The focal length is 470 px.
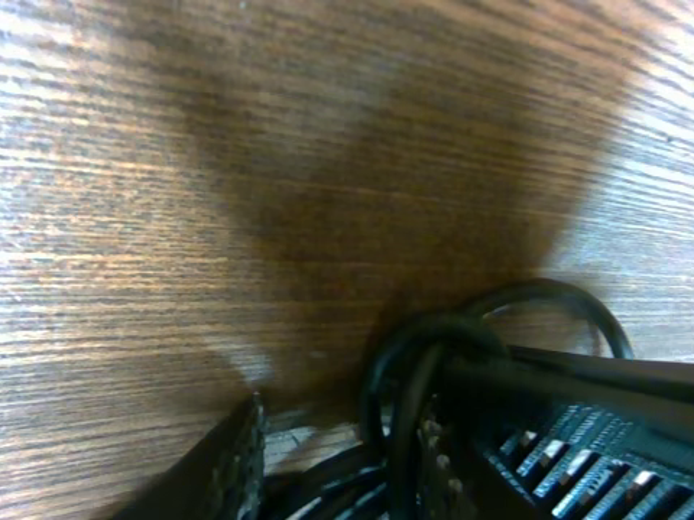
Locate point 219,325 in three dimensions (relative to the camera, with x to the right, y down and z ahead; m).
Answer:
(-0.024, 0.012, 0.087)

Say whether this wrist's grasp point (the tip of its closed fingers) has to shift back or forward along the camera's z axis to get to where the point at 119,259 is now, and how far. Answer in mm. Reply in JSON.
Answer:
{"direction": "back", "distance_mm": 22}

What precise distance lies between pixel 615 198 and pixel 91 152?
0.121 m

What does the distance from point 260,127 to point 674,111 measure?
10.8 centimetres

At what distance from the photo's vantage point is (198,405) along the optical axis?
92 mm

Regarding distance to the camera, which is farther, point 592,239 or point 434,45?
point 592,239

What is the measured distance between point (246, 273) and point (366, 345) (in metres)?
0.035

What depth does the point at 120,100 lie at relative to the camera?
6.5cm

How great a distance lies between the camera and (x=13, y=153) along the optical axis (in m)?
0.062

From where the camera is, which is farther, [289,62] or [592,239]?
[592,239]

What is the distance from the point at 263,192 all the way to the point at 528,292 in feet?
0.246

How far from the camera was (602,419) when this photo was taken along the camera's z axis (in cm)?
7.9

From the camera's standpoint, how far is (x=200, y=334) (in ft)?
0.281

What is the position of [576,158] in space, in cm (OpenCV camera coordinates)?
(5.4, -2.4, 11.0)

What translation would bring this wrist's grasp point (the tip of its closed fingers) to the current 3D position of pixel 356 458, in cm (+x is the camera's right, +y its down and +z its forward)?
(0.4, 1.2, 1.4)

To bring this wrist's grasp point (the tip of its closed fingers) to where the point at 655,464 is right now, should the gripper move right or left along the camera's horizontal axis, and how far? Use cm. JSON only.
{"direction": "right", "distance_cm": 5.2}

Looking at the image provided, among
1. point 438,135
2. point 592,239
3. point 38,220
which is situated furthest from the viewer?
point 592,239

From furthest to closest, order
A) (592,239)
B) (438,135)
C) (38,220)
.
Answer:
(592,239) → (438,135) → (38,220)

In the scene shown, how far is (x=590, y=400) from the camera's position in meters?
0.083

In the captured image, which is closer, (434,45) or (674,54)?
(434,45)

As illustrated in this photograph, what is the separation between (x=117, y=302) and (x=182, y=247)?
0.045 feet

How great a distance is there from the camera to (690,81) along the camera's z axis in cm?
11.6

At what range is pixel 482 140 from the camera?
0.095 m

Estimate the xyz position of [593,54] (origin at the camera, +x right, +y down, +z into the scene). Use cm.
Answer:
(5.2, -4.4, 9.9)

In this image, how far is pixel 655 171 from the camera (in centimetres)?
12.6

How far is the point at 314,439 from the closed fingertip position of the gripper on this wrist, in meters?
0.019

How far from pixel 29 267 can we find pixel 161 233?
0.062 feet
